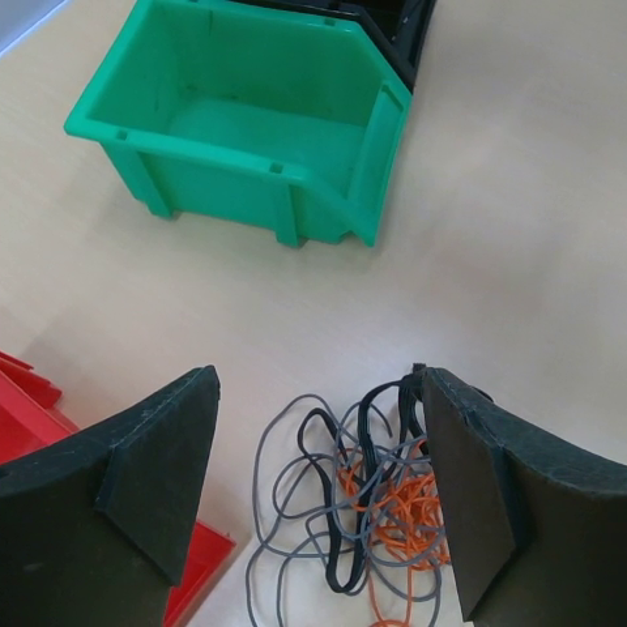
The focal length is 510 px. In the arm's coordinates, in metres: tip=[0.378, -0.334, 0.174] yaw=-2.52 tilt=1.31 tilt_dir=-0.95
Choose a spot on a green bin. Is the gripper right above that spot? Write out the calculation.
Green bin: at (259, 116)
Spot straight below the gripper: (337, 457)
Gap right in the picture ~ -0.056 m
Gap up in the picture ~ 0.246 m
Picture right, in the arm's axes = (cos(yaw), sin(yaw)) = (cos(-2.52), sin(-2.52)) = (-0.813, -0.582)
Picture up, in the arm's axes = (-sin(yaw), cos(yaw)) = (0.582, -0.813)
Move = gap right * picture right + gap up * picture up = -0.056 * (-0.813, -0.582) + 0.246 * (0.582, -0.813) = (0.189, -0.167) m
New position = tip + move = (0.378, -0.334) + (0.189, -0.167) = (0.567, -0.501) m
Distance to move = sqrt(0.189**2 + (-0.167)**2) = 0.252 m
Lined up (within 0.02 m)? 0.252 >= 0.02, so no
